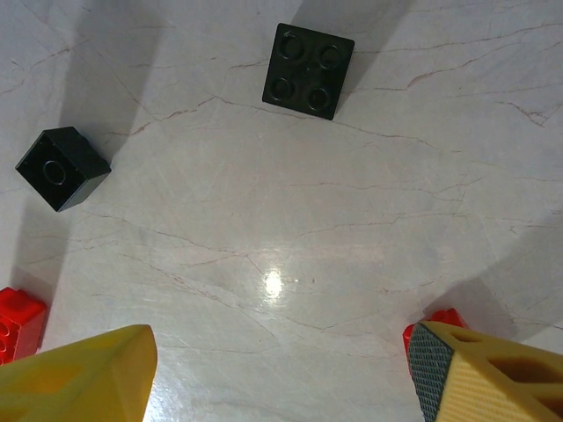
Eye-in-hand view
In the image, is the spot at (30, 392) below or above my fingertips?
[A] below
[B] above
A
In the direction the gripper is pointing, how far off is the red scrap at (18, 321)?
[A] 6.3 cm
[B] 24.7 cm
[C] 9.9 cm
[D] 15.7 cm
C
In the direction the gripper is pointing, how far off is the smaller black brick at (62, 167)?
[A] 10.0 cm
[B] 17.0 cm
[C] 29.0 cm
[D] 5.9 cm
A
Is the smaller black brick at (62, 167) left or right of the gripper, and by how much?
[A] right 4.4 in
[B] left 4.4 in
B
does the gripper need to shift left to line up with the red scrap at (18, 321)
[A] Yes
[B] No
A
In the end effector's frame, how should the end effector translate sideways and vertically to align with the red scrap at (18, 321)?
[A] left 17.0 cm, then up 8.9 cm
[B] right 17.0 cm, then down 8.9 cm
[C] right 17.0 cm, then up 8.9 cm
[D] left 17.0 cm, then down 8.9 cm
D
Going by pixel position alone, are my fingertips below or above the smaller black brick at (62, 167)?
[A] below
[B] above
A
